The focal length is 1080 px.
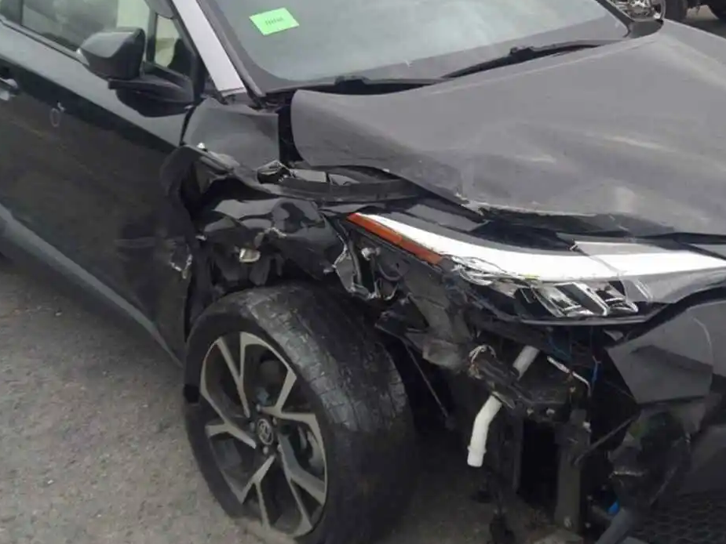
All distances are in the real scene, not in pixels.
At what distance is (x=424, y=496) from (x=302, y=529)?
41cm

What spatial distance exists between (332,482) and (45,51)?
6.30 ft

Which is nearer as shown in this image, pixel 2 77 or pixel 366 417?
pixel 366 417

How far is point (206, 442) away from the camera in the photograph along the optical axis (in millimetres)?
3189

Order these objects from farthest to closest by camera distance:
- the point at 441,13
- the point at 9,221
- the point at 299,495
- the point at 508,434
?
the point at 9,221 > the point at 441,13 > the point at 299,495 > the point at 508,434

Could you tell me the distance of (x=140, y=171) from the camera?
3.26 metres

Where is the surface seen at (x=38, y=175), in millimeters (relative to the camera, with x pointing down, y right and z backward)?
(-339, -1118, -3833)

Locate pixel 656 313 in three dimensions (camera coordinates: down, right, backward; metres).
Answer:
(0.09, 0.62, -2.27)

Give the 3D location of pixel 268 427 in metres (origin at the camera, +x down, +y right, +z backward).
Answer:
(0.40, -0.24, -2.92)

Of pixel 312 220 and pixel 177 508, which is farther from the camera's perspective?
pixel 177 508

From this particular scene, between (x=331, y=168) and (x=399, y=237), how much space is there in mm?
342

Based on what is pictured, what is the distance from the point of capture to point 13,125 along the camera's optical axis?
3895 mm

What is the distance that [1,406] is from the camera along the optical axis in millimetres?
3896

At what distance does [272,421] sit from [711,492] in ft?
3.75

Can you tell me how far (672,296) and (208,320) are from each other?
129 cm

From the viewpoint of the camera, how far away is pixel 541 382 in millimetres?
2343

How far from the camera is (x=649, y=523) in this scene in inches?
92.2

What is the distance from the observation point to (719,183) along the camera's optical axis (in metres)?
2.53

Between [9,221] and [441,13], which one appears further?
[9,221]

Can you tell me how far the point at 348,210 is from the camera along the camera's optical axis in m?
2.62

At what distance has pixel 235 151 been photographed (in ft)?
9.61

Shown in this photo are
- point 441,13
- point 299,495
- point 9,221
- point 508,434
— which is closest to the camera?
point 508,434

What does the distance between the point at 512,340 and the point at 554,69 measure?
1135 mm
